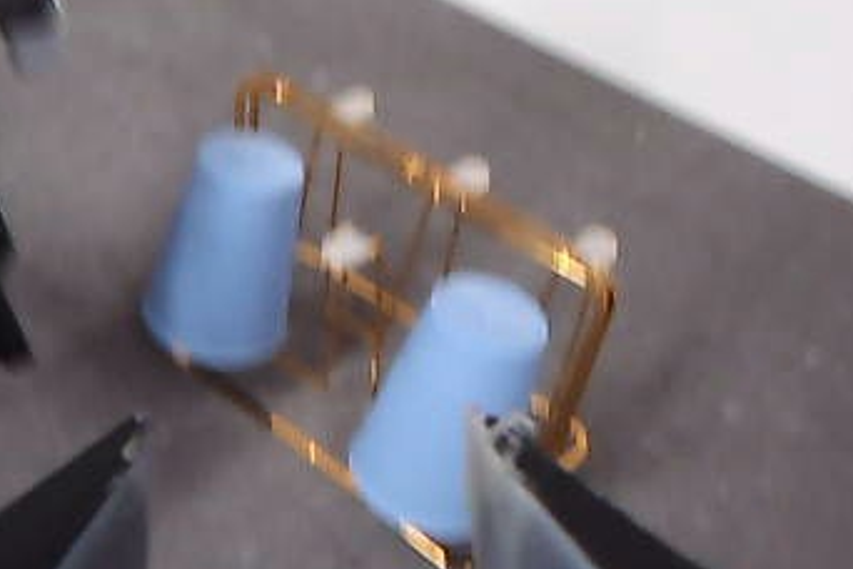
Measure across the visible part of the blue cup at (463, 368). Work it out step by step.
Actual size ≈ 12.4 cm
Endpoints: (397, 523), (502, 280)
Size in the image = √((502 − 397)² + (523 − 280)²) = 265 px
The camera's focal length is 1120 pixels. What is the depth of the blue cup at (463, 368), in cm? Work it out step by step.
Distance from the camera = focal length × actual size ÷ size in the image = 1120 × 12.4 ÷ 265 = 52.4 cm
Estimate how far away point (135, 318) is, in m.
0.68
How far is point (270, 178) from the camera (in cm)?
54.0
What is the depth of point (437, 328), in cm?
49.4
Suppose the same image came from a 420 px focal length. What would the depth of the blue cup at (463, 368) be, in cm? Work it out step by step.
Distance from the camera = focal length × actual size ÷ size in the image = 420 × 12.4 ÷ 265 = 19.7 cm
